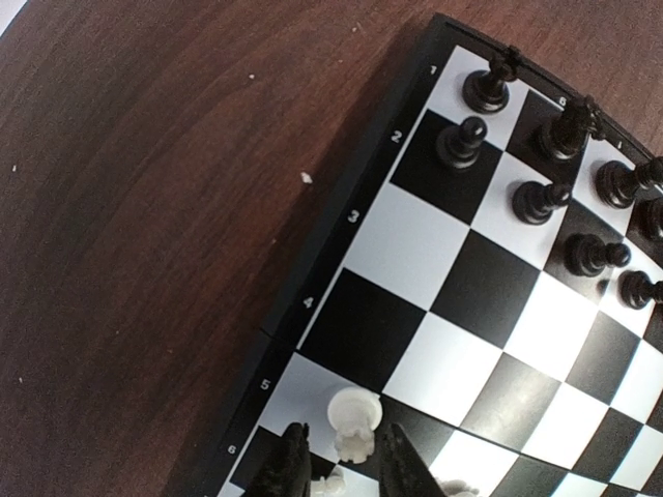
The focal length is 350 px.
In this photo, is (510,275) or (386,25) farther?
(386,25)

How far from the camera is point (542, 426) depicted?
4.29 inches

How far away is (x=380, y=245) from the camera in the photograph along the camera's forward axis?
113 mm

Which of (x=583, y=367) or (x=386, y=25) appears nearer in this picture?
(x=583, y=367)

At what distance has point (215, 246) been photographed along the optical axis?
0.433 ft

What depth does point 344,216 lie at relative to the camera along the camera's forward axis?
114mm

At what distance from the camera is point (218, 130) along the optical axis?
133mm

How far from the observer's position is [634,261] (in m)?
0.108

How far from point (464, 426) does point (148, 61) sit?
21.1 cm

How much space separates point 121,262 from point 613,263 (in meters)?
0.191

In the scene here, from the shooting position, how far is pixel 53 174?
5.37 inches

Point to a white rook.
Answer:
[354,419]

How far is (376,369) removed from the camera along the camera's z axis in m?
0.112

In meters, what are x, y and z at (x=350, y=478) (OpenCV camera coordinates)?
(0.004, 0.082, 0.112)

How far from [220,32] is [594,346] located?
0.693 ft

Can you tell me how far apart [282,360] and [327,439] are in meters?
0.033

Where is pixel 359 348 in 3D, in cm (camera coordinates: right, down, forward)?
(0.6, 3.0, 11.3)
